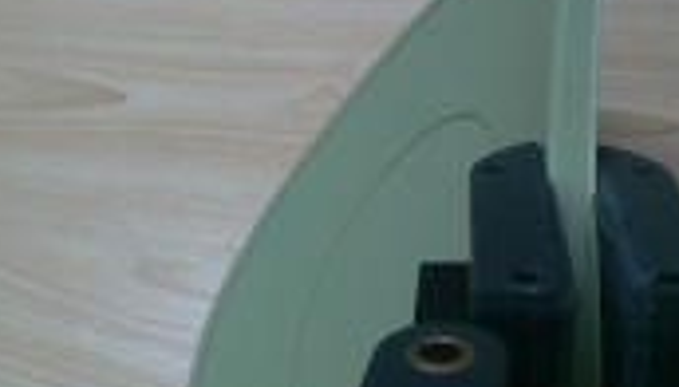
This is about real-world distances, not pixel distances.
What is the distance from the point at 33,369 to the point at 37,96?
0.098m

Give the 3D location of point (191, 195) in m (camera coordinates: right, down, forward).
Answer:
(-0.041, 0.000, 0.258)

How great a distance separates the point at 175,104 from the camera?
0.278 m

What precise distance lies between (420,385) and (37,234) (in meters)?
0.230

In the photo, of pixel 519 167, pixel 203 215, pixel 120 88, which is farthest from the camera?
pixel 120 88

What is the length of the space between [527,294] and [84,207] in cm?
21.9

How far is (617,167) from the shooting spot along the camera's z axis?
106 millimetres

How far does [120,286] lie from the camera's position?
0.254 m

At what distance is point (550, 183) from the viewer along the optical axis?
0.330 feet

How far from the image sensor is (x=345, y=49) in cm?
25.8

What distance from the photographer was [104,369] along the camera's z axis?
243 millimetres

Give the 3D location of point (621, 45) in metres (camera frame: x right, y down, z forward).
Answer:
(0.075, -0.039, 0.217)

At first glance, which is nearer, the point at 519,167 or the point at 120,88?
the point at 519,167

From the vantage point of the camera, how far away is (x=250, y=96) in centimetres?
26.6

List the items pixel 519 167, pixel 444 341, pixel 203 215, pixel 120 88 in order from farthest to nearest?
pixel 120 88, pixel 203 215, pixel 519 167, pixel 444 341

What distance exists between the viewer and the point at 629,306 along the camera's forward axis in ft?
0.251

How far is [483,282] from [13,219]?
9.28 inches

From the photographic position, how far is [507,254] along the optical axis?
0.082 m

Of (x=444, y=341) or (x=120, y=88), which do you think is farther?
(x=120, y=88)

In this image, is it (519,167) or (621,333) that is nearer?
(621,333)

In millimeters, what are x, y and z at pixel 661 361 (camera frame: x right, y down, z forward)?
(29, 15, 74)

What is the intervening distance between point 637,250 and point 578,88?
0.119ft

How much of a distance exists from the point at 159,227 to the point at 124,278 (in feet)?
0.056
